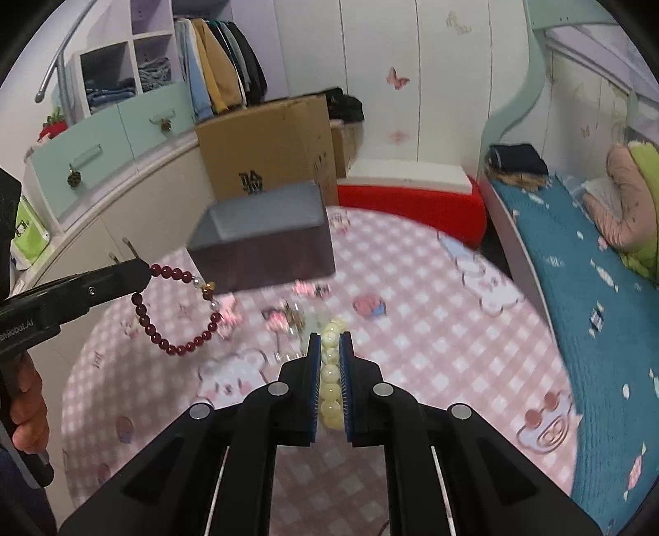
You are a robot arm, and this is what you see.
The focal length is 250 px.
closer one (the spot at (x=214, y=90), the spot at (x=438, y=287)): The spot at (x=438, y=287)
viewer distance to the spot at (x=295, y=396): 8 cm
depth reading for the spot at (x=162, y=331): 24 cm
